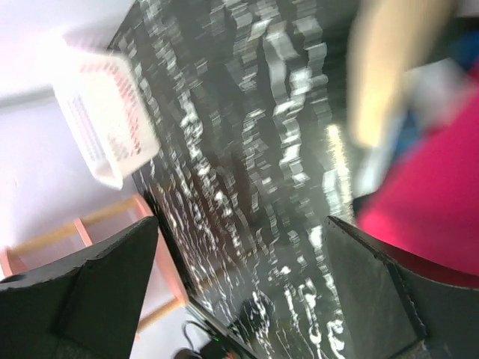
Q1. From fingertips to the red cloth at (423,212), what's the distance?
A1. 8.4 centimetres

